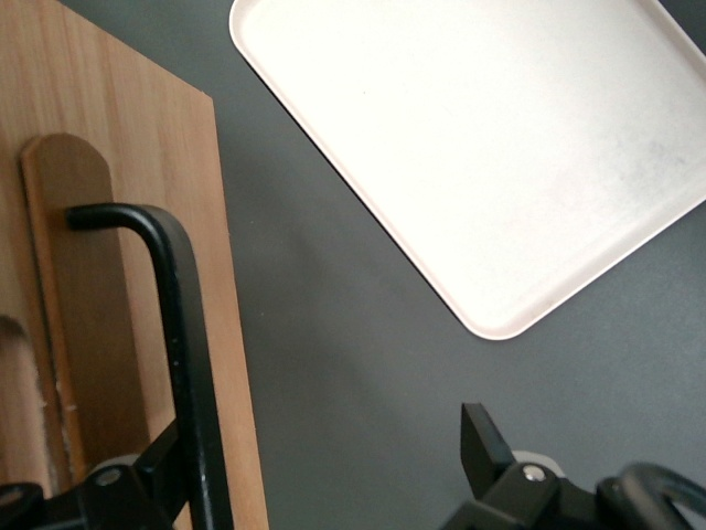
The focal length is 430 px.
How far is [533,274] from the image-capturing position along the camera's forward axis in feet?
1.205

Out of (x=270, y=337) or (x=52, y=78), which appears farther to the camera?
(x=270, y=337)

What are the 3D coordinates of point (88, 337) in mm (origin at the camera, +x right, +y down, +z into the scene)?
(-82, 22, 128)

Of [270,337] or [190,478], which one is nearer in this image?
[190,478]

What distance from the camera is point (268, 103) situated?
38.5 cm

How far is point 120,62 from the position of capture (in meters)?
0.159

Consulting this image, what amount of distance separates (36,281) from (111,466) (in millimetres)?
56

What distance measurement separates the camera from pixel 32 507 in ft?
0.293

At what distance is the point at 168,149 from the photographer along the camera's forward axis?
184 mm

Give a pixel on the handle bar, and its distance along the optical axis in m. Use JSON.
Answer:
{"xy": [186, 353], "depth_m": 0.113}

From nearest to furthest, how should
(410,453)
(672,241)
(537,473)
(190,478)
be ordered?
(537,473) → (190,478) → (672,241) → (410,453)

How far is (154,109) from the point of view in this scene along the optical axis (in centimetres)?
17.7

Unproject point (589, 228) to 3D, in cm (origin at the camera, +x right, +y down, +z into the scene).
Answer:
(19.5, -3.2, 35.6)

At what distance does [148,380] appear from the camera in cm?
15.4

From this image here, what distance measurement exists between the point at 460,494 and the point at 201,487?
35.7 centimetres

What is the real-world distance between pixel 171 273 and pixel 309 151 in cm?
29.3

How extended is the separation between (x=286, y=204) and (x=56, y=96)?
26.6 cm

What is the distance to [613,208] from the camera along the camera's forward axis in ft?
1.153
